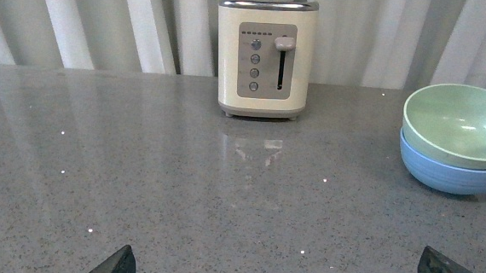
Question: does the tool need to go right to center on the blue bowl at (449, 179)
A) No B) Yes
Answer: B)

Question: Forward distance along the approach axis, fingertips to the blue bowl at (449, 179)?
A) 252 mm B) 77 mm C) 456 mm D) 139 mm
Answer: A)

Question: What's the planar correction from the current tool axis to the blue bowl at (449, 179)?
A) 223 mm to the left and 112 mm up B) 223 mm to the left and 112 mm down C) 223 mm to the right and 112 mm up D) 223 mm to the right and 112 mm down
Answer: D)

